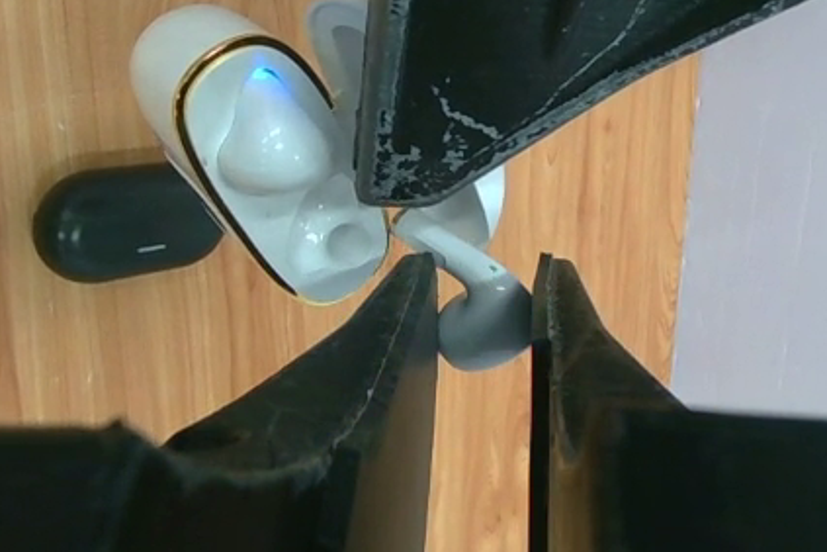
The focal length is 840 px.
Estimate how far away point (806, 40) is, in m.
0.521
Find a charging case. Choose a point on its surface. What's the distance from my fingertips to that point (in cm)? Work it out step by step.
Where the fingertips would meet: at (472, 279), depth ≈ 14.9 cm
Charging case: at (241, 108), depth ≈ 11.6 cm
Ahead = object depth - fingertip depth = 11.6 - 14.9 = -3.3 cm
Right of the fingertips ≈ -3.1 cm
Down from the fingertips ≈ -2.7 cm
Distance = √(ahead² + right² + down²) = √((-3.3)² + (-3.1)² + (-2.7)²) = 5.3 cm
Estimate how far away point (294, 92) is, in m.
0.120
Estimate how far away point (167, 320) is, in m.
0.328
